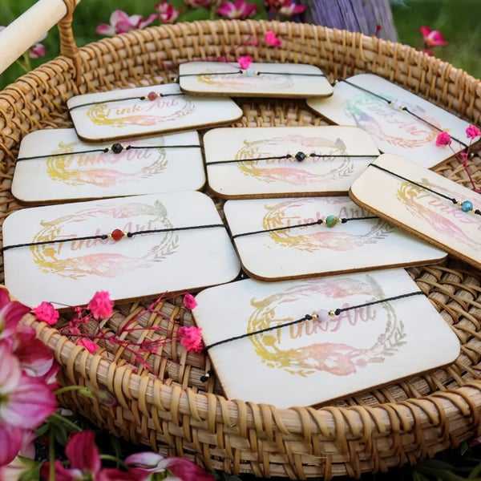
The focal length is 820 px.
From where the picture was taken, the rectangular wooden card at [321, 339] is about 291 mm away.
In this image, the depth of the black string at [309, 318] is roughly 294 mm.
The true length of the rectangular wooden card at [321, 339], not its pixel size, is 87 mm.
